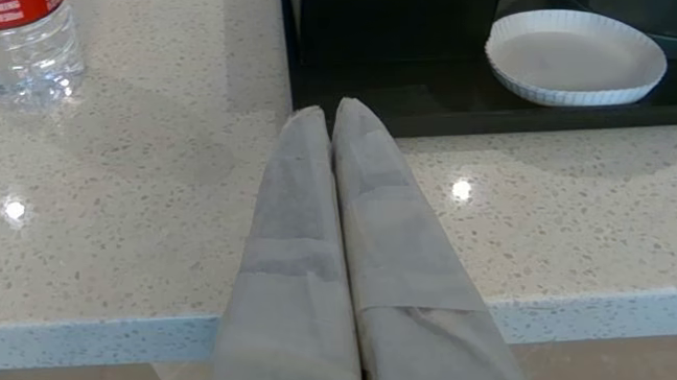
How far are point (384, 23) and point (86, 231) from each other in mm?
201

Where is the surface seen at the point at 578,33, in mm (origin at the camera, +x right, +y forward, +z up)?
(153, 448, 101)

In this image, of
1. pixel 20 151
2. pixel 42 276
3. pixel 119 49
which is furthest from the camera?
pixel 119 49

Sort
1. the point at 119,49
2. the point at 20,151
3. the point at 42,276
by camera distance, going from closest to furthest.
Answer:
the point at 42,276 → the point at 20,151 → the point at 119,49

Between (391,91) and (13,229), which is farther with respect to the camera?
(391,91)

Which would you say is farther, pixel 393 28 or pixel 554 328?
pixel 393 28

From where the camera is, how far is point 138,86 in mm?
409

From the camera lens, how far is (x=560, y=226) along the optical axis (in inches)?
13.59

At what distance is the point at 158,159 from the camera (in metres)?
0.367

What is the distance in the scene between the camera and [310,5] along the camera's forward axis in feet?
1.225

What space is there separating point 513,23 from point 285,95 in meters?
0.153

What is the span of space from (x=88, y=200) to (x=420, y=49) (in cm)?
21.0

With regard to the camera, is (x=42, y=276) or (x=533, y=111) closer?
(x=42, y=276)

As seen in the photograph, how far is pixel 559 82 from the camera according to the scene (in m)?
0.411

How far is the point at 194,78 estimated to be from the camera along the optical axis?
41.6 cm

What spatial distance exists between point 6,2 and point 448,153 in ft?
0.775

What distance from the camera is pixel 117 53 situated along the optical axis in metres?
0.432

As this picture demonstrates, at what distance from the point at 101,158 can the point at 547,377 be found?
1113 mm

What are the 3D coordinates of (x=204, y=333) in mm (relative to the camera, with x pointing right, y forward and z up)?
(-61, 307, -65)

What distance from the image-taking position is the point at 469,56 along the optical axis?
41.9 centimetres

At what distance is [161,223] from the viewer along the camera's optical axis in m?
0.336

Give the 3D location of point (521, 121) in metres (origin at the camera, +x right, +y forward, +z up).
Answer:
(0.100, 0.382, 0.038)

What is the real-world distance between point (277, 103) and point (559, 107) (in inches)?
6.27
